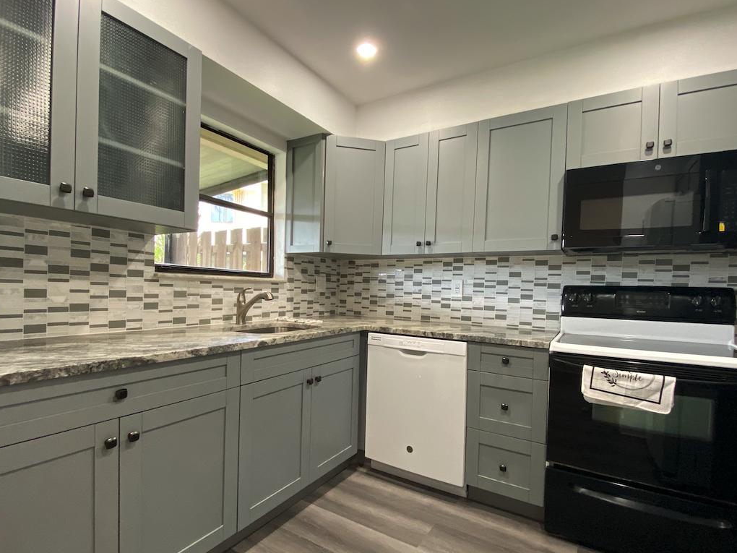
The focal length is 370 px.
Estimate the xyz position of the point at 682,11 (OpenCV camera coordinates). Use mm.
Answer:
(1673, -1406, 2124)

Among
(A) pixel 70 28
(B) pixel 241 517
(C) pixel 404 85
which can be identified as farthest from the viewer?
(C) pixel 404 85

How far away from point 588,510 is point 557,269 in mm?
1366

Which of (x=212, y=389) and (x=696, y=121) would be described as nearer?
(x=212, y=389)

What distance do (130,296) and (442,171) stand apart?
2036 millimetres

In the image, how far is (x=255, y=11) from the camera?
2070mm

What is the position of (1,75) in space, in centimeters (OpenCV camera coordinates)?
(-115, -62, 114)

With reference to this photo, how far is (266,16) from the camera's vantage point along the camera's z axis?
83.0 inches

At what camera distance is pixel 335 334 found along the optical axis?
2148 mm

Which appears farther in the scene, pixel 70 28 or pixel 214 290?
pixel 214 290

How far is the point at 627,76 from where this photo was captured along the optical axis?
2.29 metres

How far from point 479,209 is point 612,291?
0.90 metres

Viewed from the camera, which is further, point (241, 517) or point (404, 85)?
point (404, 85)

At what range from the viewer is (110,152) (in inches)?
55.1

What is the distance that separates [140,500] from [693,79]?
3.04 metres

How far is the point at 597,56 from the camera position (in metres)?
2.37

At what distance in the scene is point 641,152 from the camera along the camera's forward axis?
6.72 ft

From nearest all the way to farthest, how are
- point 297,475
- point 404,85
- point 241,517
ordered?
point 241,517
point 297,475
point 404,85

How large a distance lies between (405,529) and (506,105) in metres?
2.67

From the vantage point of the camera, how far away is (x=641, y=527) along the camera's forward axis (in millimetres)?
1620

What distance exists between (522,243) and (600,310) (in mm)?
590

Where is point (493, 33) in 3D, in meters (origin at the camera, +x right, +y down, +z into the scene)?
(0.73, -1.42, 2.29)

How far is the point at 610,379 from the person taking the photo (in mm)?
1663
